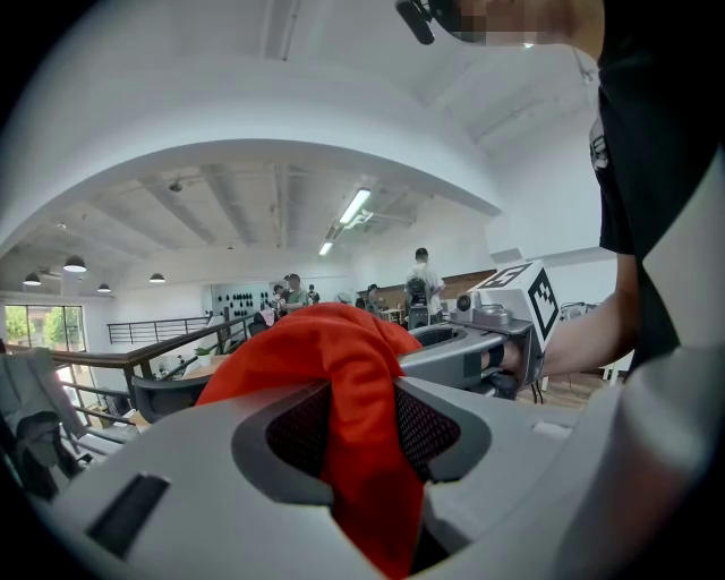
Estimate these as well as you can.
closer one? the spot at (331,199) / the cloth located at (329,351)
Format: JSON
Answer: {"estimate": "cloth located at (329,351)"}
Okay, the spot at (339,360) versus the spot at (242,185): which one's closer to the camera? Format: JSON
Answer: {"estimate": "spot at (339,360)"}
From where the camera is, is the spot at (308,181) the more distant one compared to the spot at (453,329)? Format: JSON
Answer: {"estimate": true}
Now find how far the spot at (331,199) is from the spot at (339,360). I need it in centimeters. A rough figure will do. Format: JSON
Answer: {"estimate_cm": 432}
